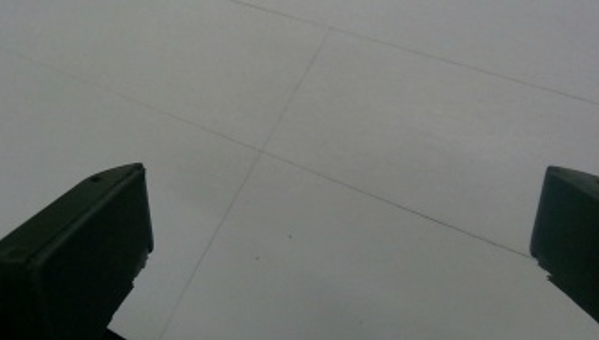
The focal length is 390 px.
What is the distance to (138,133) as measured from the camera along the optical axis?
226mm

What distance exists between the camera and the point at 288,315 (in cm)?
17.9

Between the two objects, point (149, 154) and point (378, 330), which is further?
point (149, 154)

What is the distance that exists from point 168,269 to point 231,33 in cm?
14.9

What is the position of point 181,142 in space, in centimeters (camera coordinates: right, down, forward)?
(-6.7, -1.6, 22.0)

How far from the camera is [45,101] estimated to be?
243mm

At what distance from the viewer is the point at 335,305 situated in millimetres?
178

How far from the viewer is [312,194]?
20.0 cm

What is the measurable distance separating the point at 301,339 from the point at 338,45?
0.164 m

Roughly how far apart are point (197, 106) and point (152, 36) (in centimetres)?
6.8

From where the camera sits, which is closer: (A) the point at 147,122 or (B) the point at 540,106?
(B) the point at 540,106

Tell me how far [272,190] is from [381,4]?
0.140 m

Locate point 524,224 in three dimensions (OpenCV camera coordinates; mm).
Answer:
(106, 26, 182)

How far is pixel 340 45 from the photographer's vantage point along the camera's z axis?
234 millimetres

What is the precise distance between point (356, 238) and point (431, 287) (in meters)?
0.040

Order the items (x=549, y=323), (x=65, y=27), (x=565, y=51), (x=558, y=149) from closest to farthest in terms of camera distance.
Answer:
(x=549, y=323) < (x=558, y=149) < (x=565, y=51) < (x=65, y=27)

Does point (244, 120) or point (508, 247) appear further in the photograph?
point (244, 120)

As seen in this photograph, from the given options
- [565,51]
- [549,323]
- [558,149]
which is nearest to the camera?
[549,323]

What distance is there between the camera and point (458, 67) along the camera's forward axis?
0.719 feet

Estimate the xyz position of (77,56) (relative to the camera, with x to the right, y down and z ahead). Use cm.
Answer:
(-14.7, -7.5, 25.5)

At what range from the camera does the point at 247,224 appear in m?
0.197

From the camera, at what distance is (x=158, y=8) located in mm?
264

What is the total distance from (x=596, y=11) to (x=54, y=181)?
0.329m
